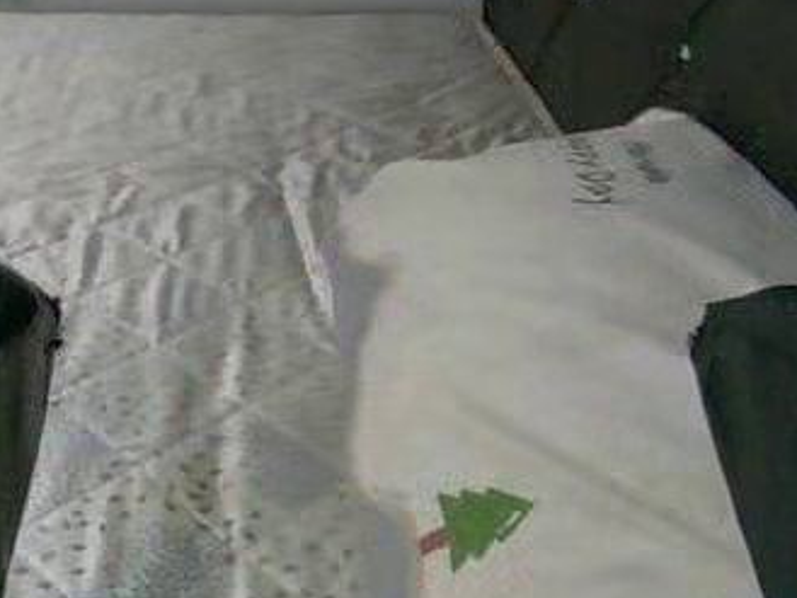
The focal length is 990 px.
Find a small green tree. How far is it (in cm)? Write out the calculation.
Pixel: (478, 521)
Endpoints: (439, 536), (530, 503)
Apparent span = sqrt((530 - 439)^2 + (536 - 503)^2) = 97 px
Real span: about 4.5 cm
Depth = focal length * real span / apparent span = 990 * 4.5 / 97 = 45.9 cm
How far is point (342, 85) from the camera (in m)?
1.21
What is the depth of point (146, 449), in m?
0.65
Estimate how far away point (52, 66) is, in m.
1.26
